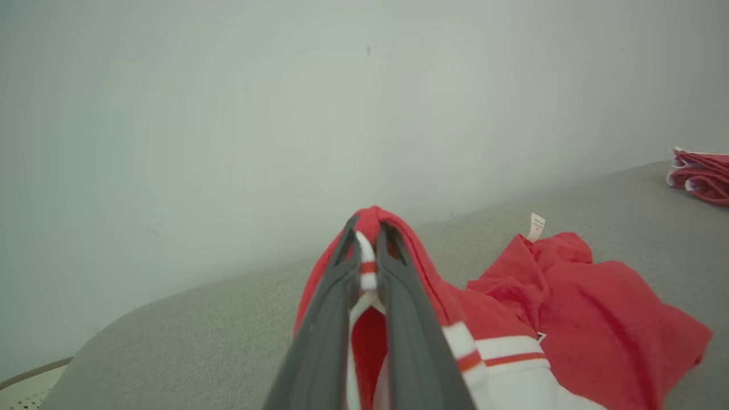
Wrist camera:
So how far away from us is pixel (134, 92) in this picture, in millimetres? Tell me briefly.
Relative to the camera, pixel (134, 92) sits at a depth of 355 millimetres.
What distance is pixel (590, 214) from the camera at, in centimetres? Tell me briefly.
Pixel (590, 214) appears at a camera distance of 35.4 centimetres.
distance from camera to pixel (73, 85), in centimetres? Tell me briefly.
Along the camera's viewing axis, pixel (73, 85) is 33.3 centimetres out.
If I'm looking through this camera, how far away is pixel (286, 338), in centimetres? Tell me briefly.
From the lens, pixel (286, 338) is about 24.0 centimetres away.
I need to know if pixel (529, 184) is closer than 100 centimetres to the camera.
Yep.
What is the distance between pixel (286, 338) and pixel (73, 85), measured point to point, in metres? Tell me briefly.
The actual distance between pixel (286, 338) and pixel (73, 85) is close to 0.416 metres.
